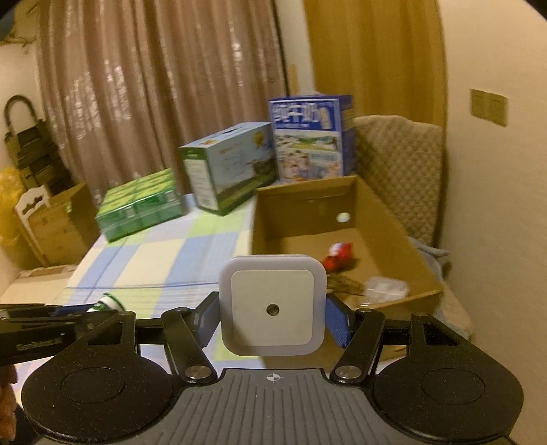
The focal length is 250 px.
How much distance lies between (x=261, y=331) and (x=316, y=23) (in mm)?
816

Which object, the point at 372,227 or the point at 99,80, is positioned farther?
the point at 99,80

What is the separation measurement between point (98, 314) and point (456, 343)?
0.23m

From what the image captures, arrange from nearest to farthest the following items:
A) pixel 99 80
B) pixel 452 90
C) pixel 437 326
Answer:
pixel 437 326
pixel 452 90
pixel 99 80

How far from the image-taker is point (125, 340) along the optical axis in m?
0.07

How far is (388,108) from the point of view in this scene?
0.70 m

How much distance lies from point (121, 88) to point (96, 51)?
0.39m

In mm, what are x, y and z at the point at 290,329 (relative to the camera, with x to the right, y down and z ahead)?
(9, 49, 129)

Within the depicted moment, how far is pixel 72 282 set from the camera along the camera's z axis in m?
0.54

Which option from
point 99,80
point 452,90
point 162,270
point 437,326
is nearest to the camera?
point 437,326

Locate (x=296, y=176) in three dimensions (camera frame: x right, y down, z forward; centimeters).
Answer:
(7.2, -18.5, 76.7)

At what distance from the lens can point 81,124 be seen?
1.36m

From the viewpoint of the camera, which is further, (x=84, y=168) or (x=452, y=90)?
(x=84, y=168)

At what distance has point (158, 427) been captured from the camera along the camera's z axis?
0.04 metres

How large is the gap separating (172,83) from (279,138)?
1.07 meters

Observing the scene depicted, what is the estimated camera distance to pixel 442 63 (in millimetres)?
591

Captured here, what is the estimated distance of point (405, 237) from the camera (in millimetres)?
308

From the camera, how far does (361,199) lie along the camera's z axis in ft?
1.61

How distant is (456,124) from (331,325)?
933mm

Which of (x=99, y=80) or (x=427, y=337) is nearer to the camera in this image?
(x=427, y=337)

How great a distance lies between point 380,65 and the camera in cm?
62.4

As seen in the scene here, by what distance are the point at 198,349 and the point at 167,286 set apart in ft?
1.56

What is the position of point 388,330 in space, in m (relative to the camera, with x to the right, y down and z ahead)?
(0.042, 0.034, 0.083)
